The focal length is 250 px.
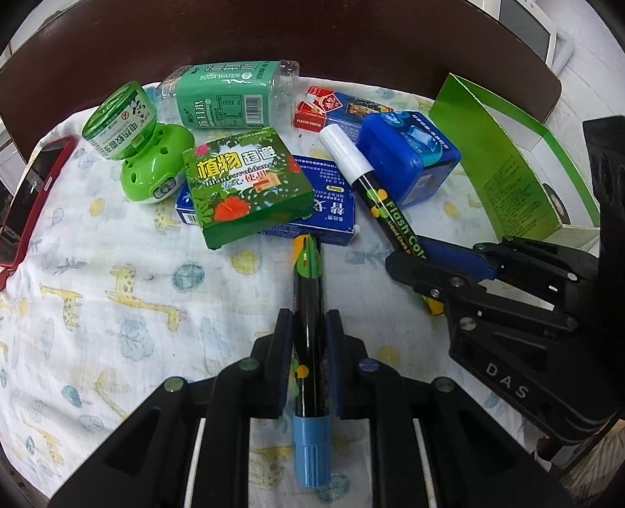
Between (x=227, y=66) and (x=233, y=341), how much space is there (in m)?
0.200

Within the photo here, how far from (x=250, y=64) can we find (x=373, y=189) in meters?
0.141

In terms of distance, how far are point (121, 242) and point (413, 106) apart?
12.72 inches

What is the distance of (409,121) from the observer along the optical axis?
0.466ft

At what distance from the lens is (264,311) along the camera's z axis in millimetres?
130

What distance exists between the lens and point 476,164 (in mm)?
197

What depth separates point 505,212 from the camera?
0.563 feet

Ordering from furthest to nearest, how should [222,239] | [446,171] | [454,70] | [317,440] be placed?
1. [454,70]
2. [446,171]
3. [222,239]
4. [317,440]

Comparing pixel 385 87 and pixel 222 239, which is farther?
pixel 385 87

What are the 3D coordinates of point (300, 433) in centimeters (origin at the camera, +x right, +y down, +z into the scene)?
(-0.6, 8.0, 9.0)

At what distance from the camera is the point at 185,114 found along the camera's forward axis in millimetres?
159

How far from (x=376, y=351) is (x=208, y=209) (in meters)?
0.116

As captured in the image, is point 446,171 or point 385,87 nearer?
point 446,171

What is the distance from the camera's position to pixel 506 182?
16.3 cm

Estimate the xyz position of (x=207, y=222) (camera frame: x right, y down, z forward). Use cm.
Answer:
(-4.8, -1.5, 10.6)

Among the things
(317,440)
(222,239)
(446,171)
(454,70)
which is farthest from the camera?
(454,70)

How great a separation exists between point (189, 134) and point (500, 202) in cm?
25.9

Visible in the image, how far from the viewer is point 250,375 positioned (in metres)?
0.072

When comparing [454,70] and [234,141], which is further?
[454,70]

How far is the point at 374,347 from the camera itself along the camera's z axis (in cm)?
12.9

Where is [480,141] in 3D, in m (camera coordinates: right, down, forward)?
(0.165, -0.111, 0.184)

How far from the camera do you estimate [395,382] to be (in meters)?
0.068

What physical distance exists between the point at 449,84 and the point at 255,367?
0.315 meters
